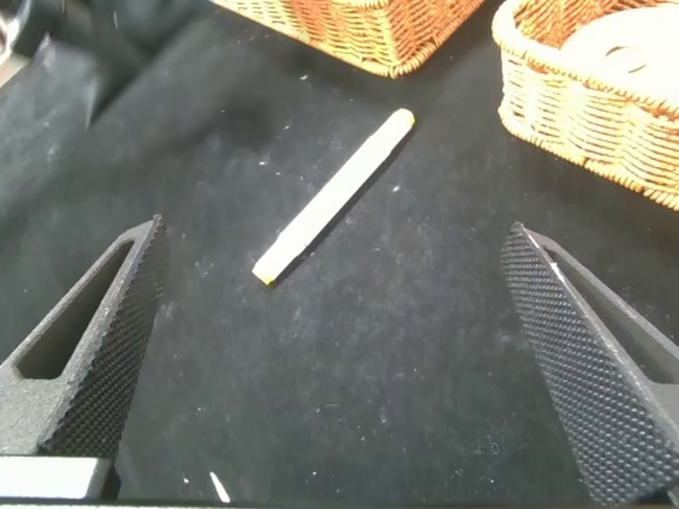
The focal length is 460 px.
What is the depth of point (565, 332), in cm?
9.1
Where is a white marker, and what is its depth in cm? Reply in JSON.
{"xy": [333, 198], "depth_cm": 31.1}
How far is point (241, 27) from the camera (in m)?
0.480
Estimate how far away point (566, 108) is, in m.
0.236
